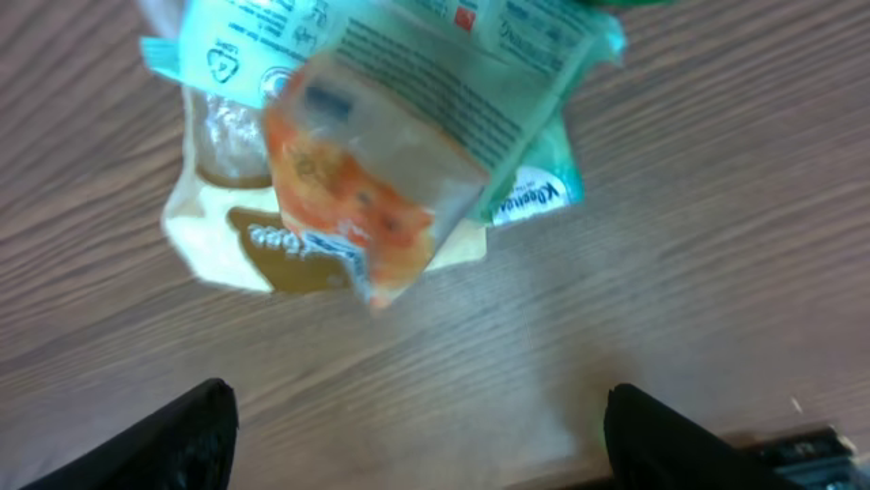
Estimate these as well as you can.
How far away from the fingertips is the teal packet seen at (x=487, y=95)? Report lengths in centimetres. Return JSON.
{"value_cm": 8.1}
